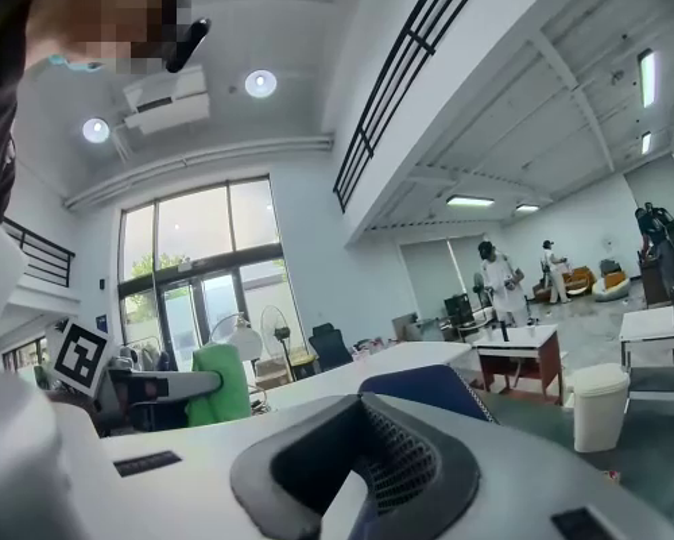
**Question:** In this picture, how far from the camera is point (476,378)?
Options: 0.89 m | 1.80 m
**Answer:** 1.80 m

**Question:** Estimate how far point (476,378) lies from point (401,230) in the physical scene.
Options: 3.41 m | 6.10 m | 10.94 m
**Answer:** 3.41 m

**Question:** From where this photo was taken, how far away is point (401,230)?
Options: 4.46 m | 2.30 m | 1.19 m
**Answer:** 4.46 m

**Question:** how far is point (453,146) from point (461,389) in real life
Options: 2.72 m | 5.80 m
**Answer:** 2.72 m

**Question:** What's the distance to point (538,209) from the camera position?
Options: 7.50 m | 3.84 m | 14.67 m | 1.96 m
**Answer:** 3.84 m

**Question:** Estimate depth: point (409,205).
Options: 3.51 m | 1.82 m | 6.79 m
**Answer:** 3.51 m

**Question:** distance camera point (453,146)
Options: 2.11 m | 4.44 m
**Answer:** 2.11 m

